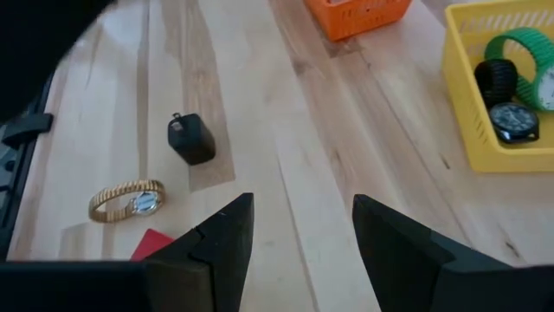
Give me the depth of the black cube at (191, 139). Reply in plain English. The camera sees the black cube at (191, 139) at a depth of 25 cm.
how far left-right is the black cube at (191, 139) relative to the hand
Reply in plain English. The side-to-side move that centers the gripper on the black cube at (191, 139) is 9 cm to the left.
